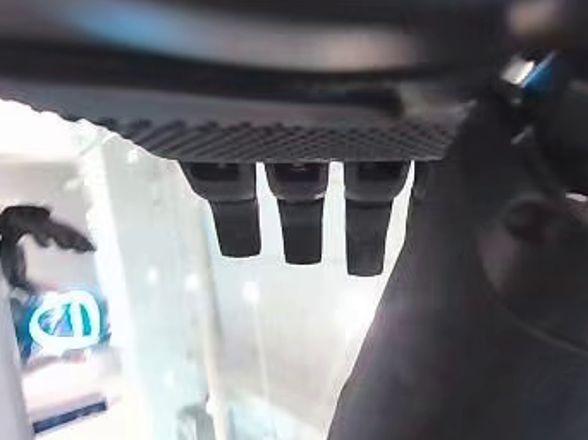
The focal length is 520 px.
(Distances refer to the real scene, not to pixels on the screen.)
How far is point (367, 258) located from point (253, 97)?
119 mm

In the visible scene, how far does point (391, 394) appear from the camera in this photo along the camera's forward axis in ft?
0.22

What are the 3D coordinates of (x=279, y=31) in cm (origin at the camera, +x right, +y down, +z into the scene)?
(-0.1, -1.6, 5.0)

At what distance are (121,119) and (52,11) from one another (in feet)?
0.05

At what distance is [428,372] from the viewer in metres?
0.06

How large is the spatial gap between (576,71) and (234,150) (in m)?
0.06

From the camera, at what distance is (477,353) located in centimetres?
5.7

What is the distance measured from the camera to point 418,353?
63mm

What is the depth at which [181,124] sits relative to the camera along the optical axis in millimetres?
73

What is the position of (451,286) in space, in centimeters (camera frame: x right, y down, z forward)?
(1.9, 0.8, 6.0)

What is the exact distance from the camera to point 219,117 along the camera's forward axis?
0.07 meters

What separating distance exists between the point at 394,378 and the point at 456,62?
0.04m

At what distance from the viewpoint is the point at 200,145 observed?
3.71 inches

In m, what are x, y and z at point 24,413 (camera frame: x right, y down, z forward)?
(-0.252, 0.183, 0.493)

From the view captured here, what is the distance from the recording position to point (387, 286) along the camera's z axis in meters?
0.07

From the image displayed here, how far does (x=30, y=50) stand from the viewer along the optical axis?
5.5cm
